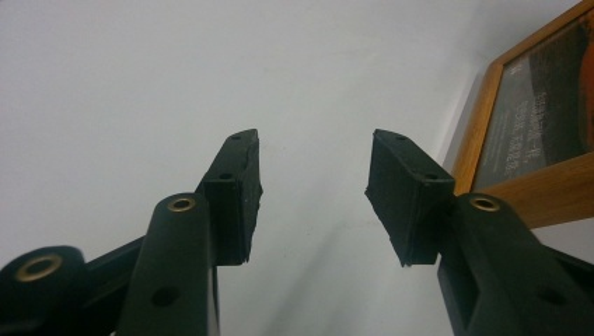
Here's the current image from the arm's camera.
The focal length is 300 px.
Q: what depth is pixel [74, 108] at
A: 11 centimeters
B: 20 centimeters
C: 68 centimeters
D: 37 centimeters
A: B
Q: From where this photo was taken, how far away is pixel [359, 39]?
A: 93 centimeters
B: 62 centimeters
C: 42 centimeters
D: 28 centimeters
A: D
Q: What is the distance between the camera and pixel [142, 205]?
A: 31 centimeters
B: 59 centimeters
C: 16 centimeters
A: C
Q: What is the true 3D distance from pixel [74, 108] to pixel [549, 87]?
A: 30 centimeters
B: 57 centimeters
C: 16 centimeters
A: A
Q: Pixel [166, 74] nearer to the lens than pixel [566, 311]?
A: Yes
B: No
A: B
